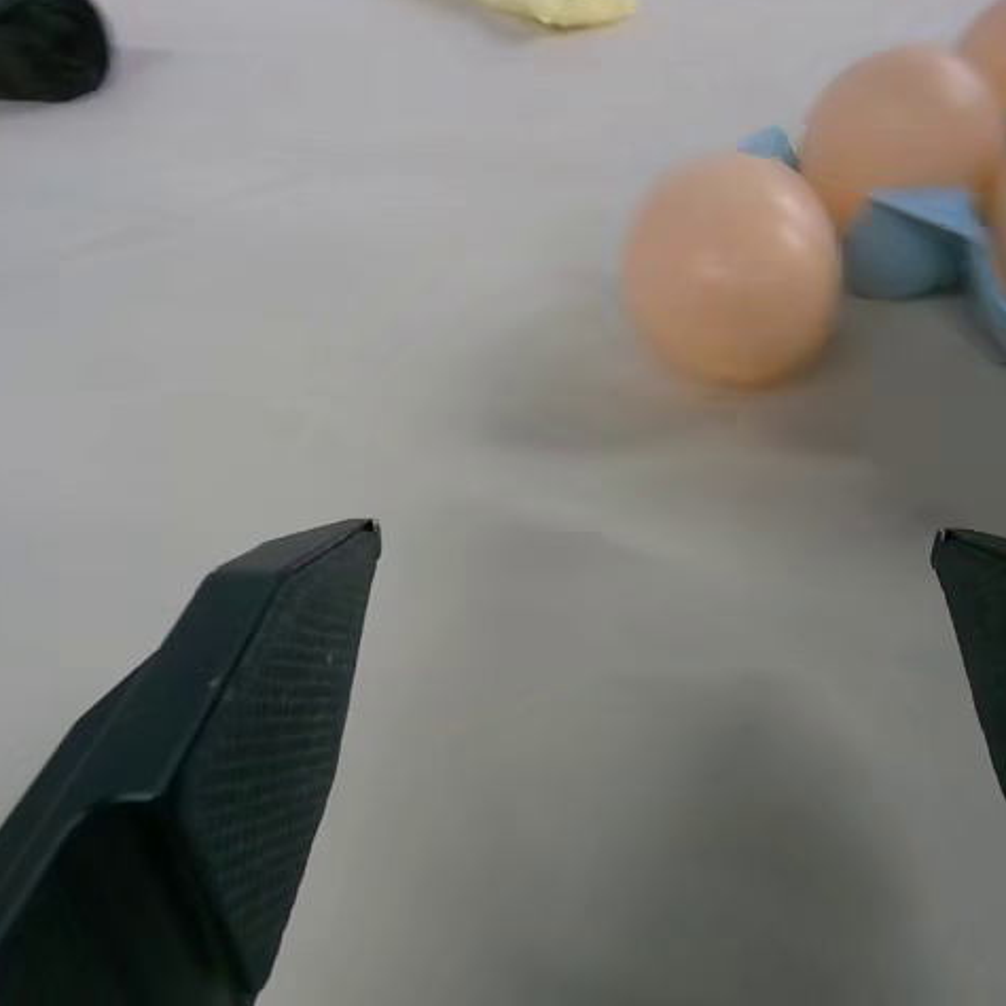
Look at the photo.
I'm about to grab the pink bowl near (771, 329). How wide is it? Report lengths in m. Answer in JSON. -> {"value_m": null}
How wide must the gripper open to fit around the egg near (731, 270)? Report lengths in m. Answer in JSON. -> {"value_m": 0.038}
